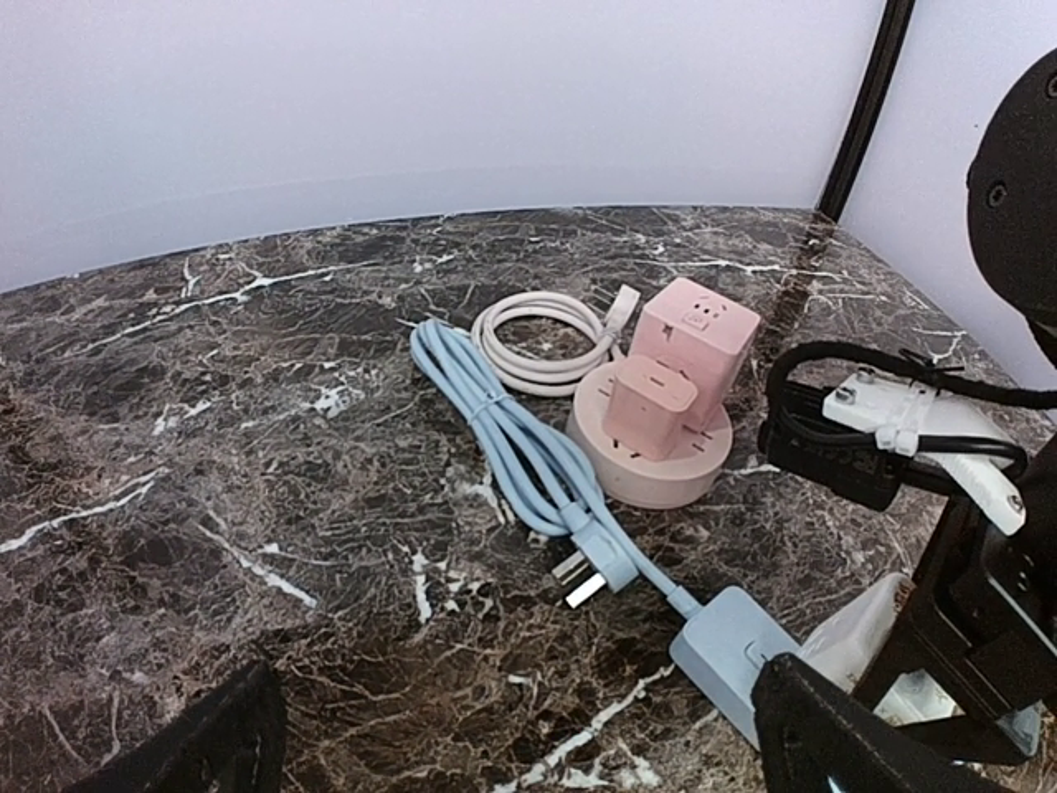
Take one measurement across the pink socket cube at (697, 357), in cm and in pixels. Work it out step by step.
True size ≈ 6.1 cm
Edges: (637, 328), (735, 376)
Size in pixels = √((735 − 637)² + (376 − 328)²) = 109 px
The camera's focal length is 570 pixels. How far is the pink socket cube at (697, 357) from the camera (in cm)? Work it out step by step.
Distance from the camera = focal length × true size / size in pixels = 570 × 6.1 / 109 = 31.9 cm
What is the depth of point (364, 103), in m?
0.471
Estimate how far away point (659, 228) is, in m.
0.590
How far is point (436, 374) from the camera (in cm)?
34.4
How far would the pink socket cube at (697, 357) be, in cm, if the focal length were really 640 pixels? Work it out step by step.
Distance from the camera = focal length × true size / size in pixels = 640 × 6.1 / 109 = 35.8 cm
